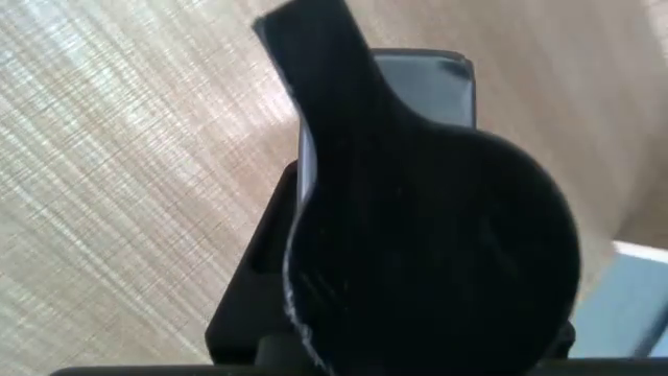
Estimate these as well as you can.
Report the depth value at pixel (138, 123). (in cm) Number only.
Answer:
15
Next: pixel (444, 26) or pixel (70, 52), which is closer to the camera?
Answer:
pixel (70, 52)
Pixel (248, 67) vs pixel (90, 161), which is nearer the lens?
Answer:
pixel (90, 161)
